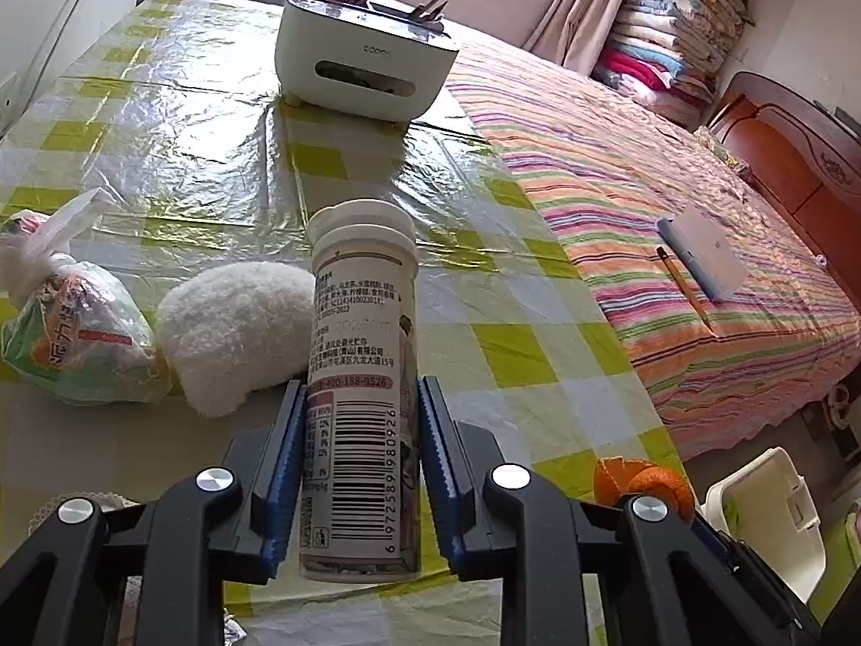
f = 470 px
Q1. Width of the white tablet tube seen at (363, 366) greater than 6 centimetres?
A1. No.

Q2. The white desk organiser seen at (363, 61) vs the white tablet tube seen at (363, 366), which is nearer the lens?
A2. The white tablet tube, by the look of it.

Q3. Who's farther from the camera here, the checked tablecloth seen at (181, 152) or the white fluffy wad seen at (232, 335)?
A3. The checked tablecloth, it's more distant.

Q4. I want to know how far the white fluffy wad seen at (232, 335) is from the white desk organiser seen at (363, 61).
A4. Close to 36.3 centimetres.

